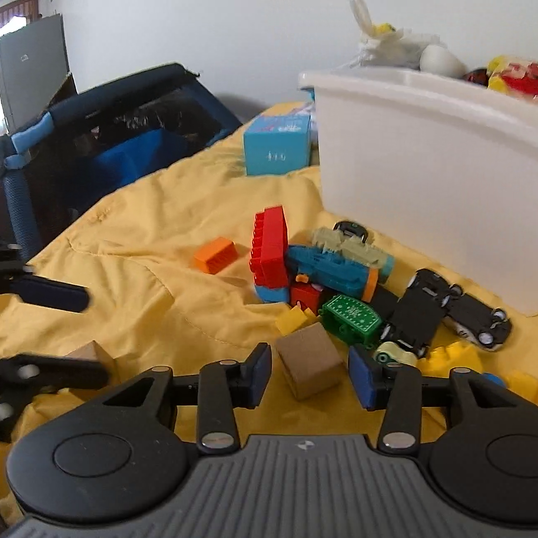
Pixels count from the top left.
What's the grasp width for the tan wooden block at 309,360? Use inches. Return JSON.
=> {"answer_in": 1.1}
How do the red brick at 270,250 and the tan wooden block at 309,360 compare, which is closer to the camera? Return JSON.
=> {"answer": "tan wooden block"}
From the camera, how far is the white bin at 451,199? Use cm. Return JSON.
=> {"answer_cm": 19.4}
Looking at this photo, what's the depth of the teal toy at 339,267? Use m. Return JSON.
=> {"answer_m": 0.190}
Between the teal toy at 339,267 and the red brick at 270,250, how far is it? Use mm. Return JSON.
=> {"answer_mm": 44}
